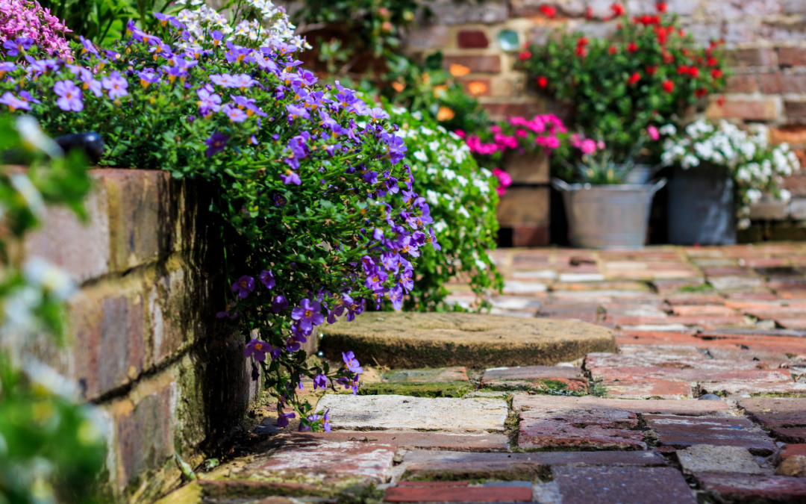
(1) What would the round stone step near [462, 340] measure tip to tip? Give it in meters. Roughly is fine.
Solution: 0.5 metres
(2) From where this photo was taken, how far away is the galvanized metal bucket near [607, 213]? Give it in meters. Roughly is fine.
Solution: 3.3 metres
